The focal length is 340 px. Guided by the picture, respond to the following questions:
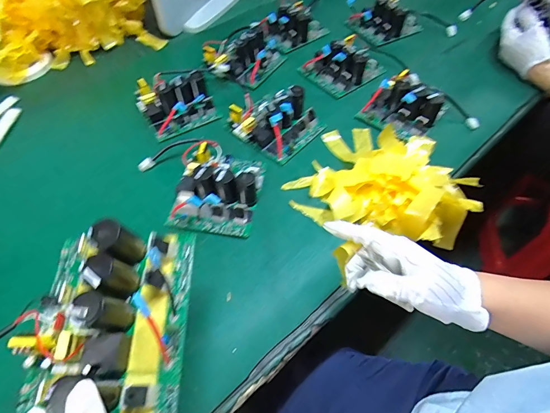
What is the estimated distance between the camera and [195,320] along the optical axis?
1.330ft

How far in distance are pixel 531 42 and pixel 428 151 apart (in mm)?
372

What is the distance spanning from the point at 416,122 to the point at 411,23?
352mm

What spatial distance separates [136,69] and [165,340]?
65.3cm

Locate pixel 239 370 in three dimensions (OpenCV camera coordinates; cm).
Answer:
(-4.0, 18.3, 37.7)

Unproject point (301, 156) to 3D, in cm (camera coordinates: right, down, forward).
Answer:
(4.4, -8.3, 56.3)

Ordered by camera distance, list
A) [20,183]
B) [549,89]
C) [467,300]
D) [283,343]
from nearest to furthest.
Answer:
[467,300], [283,343], [549,89], [20,183]

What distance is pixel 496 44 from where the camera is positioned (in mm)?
679

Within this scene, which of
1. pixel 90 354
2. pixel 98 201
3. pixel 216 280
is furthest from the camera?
pixel 98 201

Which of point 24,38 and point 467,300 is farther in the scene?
point 24,38

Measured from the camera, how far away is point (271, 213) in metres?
0.496

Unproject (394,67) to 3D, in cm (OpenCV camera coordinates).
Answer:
(24.0, -27.7, 67.5)

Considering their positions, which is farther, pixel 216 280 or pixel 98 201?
pixel 98 201

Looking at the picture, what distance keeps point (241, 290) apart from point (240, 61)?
1.509ft

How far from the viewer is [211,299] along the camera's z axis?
0.422 m

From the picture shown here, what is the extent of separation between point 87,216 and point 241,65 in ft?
1.621

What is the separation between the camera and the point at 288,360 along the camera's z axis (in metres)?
0.391

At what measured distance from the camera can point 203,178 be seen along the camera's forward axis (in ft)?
1.522

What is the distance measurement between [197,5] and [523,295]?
2.809 ft

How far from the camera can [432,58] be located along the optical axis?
767 millimetres

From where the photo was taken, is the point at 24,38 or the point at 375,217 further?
the point at 24,38

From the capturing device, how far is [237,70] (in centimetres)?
66.9

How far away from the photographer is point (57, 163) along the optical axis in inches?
29.58
